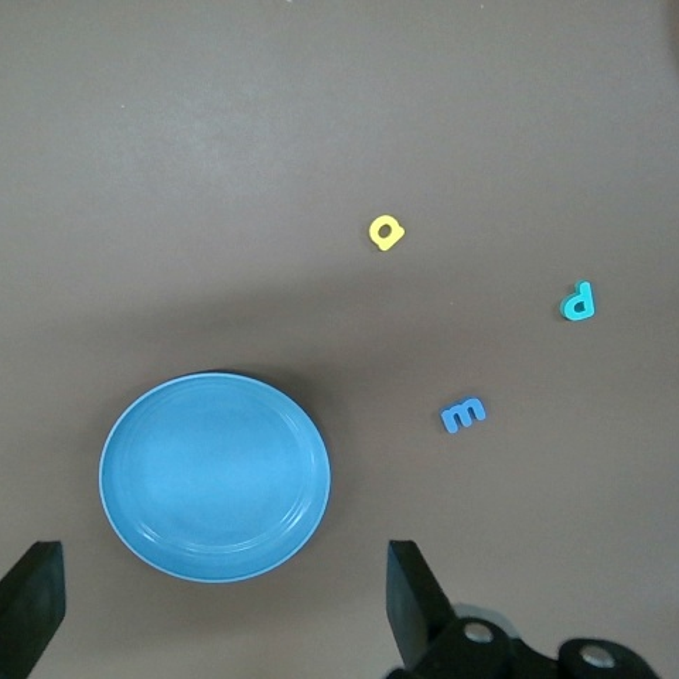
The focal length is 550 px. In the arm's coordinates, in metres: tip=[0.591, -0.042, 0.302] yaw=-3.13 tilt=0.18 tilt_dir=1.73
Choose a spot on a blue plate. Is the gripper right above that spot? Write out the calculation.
Blue plate: at (215, 466)
Spot straight below the gripper: (238, 322)
Error right in the picture ≈ -0.024 m
Error up in the picture ≈ -0.129 m
Picture right, in the arm's axes = (cos(yaw), sin(yaw)) = (cos(-3.13), sin(-3.13)) = (-1.000, -0.012)
Picture up, in the arm's axes = (-sin(yaw), cos(yaw)) = (0.012, -1.000)
Move = error right × picture right + error up × picture up = -0.024 × (-1.000, -0.012) + (-0.129) × (0.012, -1.000) = (0.022, 0.129) m
New position = tip + move = (0.591, -0.042) + (0.022, 0.129) = (0.613, 0.087) m
Distance to move = √(0.022² + 0.129²) = 0.131 m
Lined up (within 0.02 m)? 0.131 ≥ 0.02, so no
